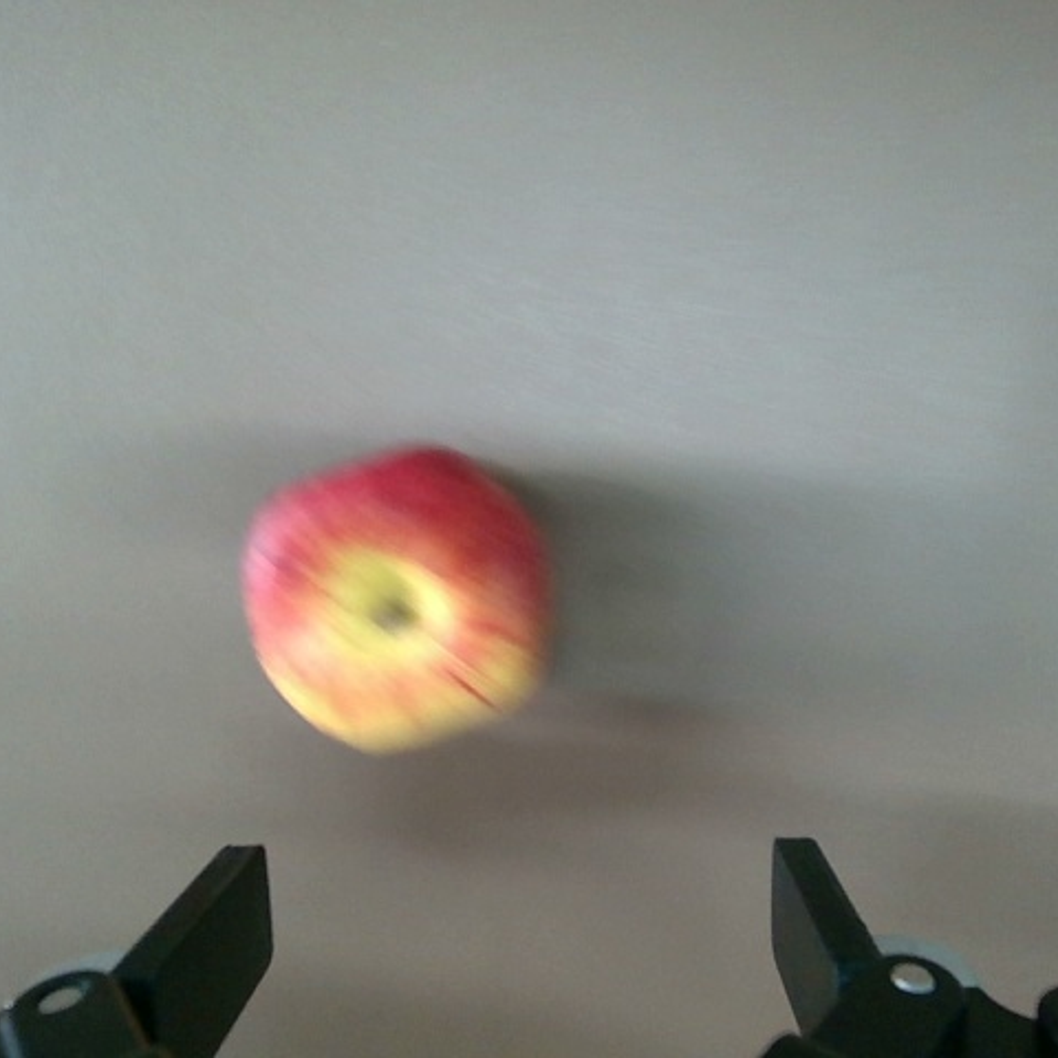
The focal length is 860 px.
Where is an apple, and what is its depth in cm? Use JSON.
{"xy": [393, 574], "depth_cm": 18.0}
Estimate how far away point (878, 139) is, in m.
0.221
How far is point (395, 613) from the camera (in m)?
0.181
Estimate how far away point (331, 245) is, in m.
0.227
